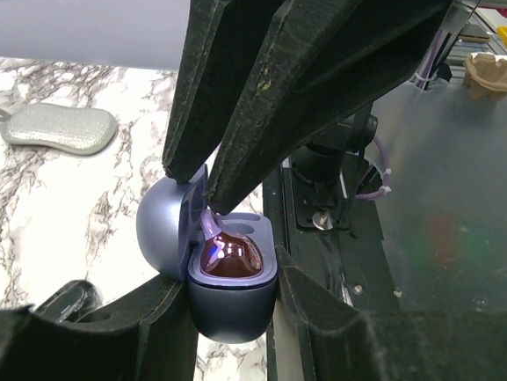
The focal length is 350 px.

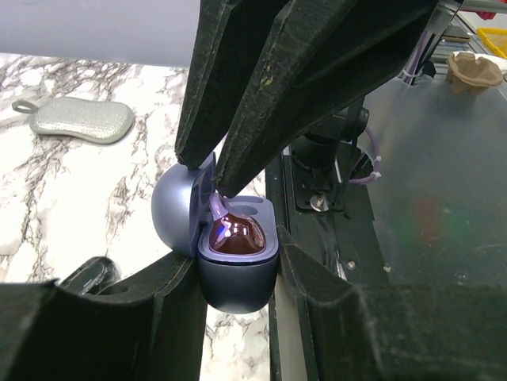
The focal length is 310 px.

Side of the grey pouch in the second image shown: left.
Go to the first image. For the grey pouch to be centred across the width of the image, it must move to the right.
